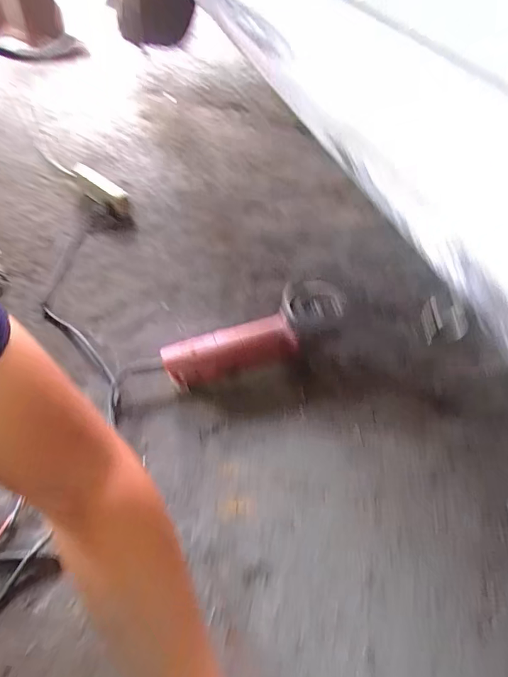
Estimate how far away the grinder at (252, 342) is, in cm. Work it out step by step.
Edge pixels: (172, 379), (341, 293)
Real span ~ 28.8 cm
Span in the image = sqrt((341 - 172)**2 + (379 - 293)**2) = 190 px
Focal length ~ 430 px
Depth = focal length * real span / span in the image = 430 * 28.8 / 190 = 65.2 cm
